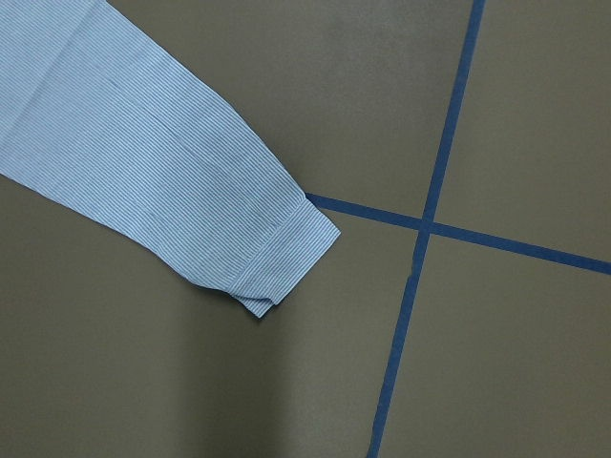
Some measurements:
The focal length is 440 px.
**Question:** What's the z-distance of the spot at <541, 47> from the camera?
a: 38.1 cm
b: 156.2 cm
c: 77.2 cm
d: 18.8 cm
**Answer:** a

**Question:** Find the distance between the spot at <219, 438> and the camera.
a: 128.7 cm
b: 39.0 cm
c: 233.9 cm
d: 70.8 cm
**Answer:** b

**Question:** Does the gap between the lens and the spot at <281, 78> exceed 60 cm?
a: Yes
b: No
**Answer:** b

**Question:** Need depth of the spot at <239, 150> from the camera.
a: 25.1 cm
b: 38.5 cm
**Answer:** b

